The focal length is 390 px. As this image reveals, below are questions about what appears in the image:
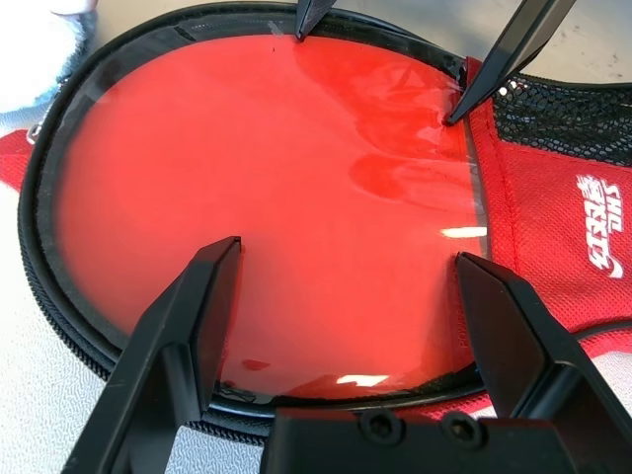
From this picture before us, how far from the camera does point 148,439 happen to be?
0.069m

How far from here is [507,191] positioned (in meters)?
0.158

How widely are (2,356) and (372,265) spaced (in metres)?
0.121

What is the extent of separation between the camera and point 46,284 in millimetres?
106

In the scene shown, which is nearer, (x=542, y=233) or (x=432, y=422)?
(x=432, y=422)

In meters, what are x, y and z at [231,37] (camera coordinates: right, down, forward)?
(-0.037, -0.088, 0.169)

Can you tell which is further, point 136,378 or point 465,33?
point 465,33

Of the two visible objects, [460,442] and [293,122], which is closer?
[460,442]

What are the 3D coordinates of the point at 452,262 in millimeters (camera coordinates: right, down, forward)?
(49, 8, 139)

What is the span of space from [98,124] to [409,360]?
0.134 meters

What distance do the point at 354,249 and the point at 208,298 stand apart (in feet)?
0.205

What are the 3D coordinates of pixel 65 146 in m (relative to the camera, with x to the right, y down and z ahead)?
(-0.084, -0.031, 0.130)

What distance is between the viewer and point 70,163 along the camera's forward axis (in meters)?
0.128

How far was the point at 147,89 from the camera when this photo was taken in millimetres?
152

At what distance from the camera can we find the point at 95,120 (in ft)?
0.458

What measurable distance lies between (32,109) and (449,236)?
17.6cm

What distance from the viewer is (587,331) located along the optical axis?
136mm

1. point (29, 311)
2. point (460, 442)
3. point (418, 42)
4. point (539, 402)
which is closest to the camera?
point (460, 442)

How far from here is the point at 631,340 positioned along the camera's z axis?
13.8cm

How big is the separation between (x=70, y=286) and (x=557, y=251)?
166mm

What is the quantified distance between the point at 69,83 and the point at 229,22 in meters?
0.071

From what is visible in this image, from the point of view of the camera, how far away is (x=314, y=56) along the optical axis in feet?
0.567

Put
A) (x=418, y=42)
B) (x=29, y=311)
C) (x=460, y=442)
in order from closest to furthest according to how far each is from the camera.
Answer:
1. (x=460, y=442)
2. (x=29, y=311)
3. (x=418, y=42)
